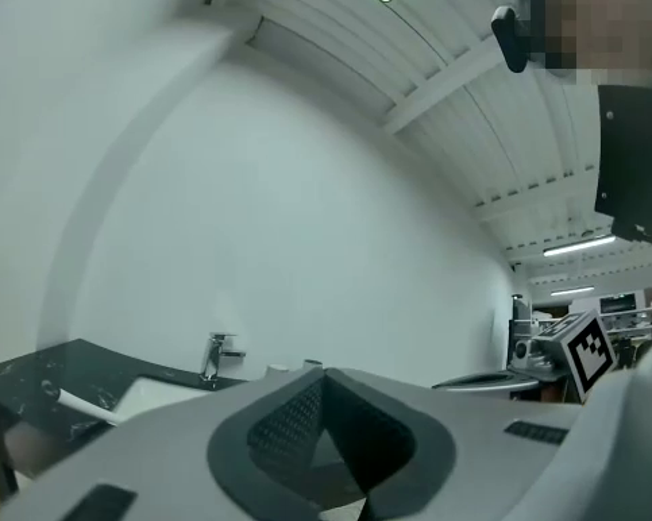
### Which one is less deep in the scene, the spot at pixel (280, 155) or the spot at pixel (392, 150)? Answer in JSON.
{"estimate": "spot at pixel (280, 155)"}

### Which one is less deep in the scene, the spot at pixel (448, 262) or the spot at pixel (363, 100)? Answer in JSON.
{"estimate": "spot at pixel (363, 100)"}

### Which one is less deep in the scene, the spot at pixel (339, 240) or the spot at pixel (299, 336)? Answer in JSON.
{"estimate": "spot at pixel (299, 336)"}

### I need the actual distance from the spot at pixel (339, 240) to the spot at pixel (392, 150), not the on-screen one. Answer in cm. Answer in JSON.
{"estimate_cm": 121}

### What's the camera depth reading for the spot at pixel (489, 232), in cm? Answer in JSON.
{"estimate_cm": 302}

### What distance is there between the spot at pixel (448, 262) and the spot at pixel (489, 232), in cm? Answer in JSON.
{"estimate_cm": 197}

